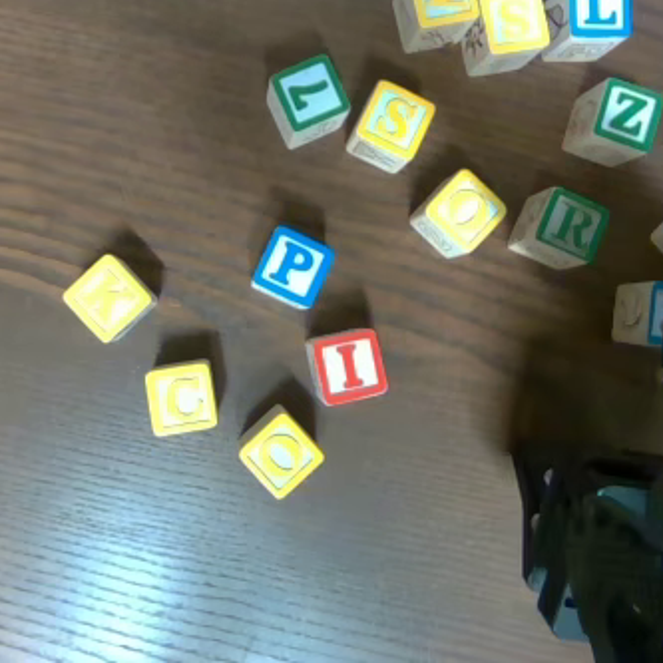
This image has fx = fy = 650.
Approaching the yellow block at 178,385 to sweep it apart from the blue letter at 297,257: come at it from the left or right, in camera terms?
Right

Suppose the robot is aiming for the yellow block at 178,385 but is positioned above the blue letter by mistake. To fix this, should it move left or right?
Left

